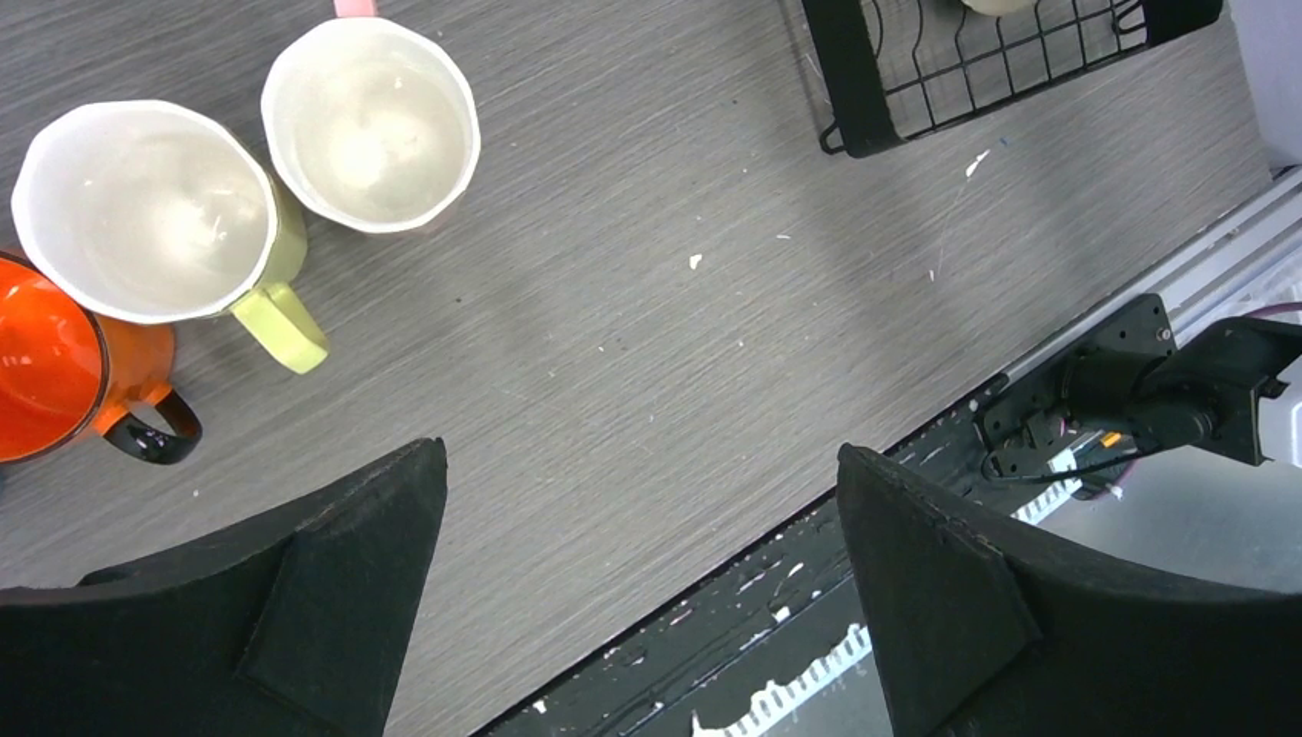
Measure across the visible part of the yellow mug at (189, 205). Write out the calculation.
Actual size: about 7.8 cm
Opposite edges: (155, 323), (214, 123)
Size in pixels = sqrt((214 - 155)^2 + (323 - 123)^2) = 209 px
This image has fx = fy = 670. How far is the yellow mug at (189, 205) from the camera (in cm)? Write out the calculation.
Depth = focal length * actual size / size in pixels = 670 * 7.8 / 209 = 25.0 cm
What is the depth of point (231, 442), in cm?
36.0
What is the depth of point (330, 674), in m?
0.095
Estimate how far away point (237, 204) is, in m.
0.257
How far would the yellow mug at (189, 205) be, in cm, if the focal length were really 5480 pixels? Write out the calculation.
Depth = focal length * actual size / size in pixels = 5480 * 7.8 / 209 = 204.5 cm
